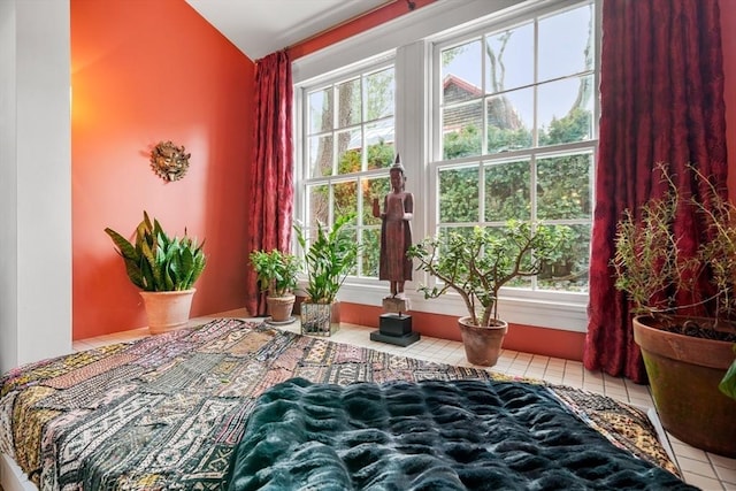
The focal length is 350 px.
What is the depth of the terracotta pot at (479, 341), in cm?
175.5
